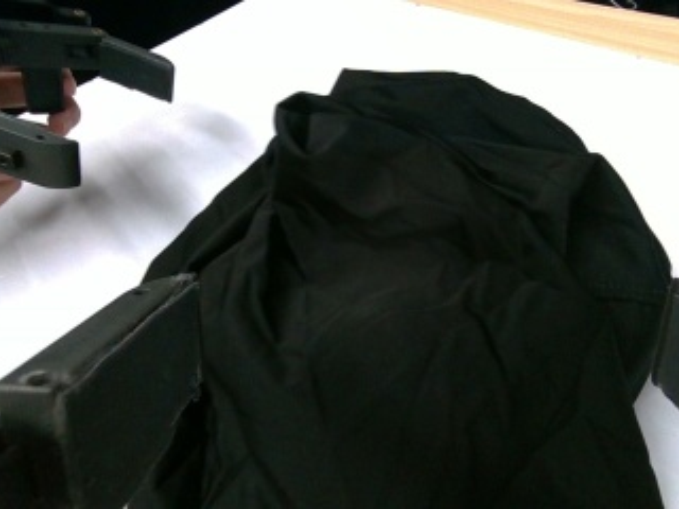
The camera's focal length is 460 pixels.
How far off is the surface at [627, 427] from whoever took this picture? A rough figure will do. about 13 cm
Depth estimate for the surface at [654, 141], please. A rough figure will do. about 22 cm
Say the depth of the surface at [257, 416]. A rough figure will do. about 15 cm
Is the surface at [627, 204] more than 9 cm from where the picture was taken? yes
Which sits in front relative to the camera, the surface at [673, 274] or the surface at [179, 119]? the surface at [673, 274]
